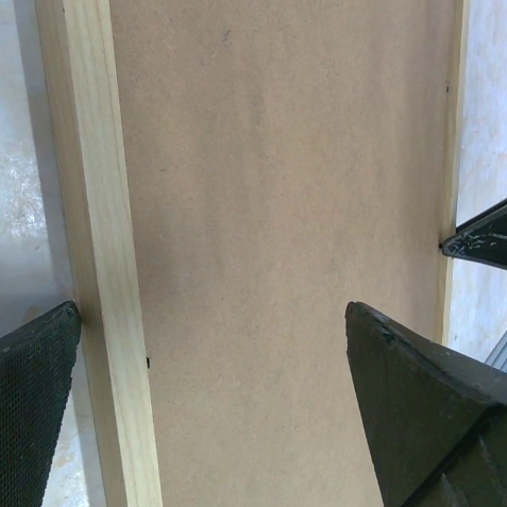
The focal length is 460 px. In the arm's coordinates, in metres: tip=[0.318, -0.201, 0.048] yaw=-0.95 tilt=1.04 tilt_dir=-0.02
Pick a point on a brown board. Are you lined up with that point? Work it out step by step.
Brown board: at (284, 100)
Going straight down, the gripper lands at: (156, 301)
Offset right in the picture ≈ 0.070 m
Offset up in the picture ≈ 0.083 m
Picture right, in the arm's axes = (cos(yaw), sin(yaw)) = (cos(-0.95), sin(-0.95)) = (0.582, -0.813)
Picture up, in the arm's axes = (-sin(yaw), cos(yaw)) = (0.813, 0.582)
Move = offset right * picture right + offset up * picture up = 0.070 * (0.582, -0.813) + 0.083 * (0.813, 0.582) = (0.108, -0.009) m
Target = tip + move = (0.318, -0.201) + (0.108, -0.009) = (0.426, -0.210) m
Distance to move = sqrt(0.108^2 + (-0.009)^2) = 0.108 m
Lined up (within 0.02 m)? 0.108 >= 0.02, so no
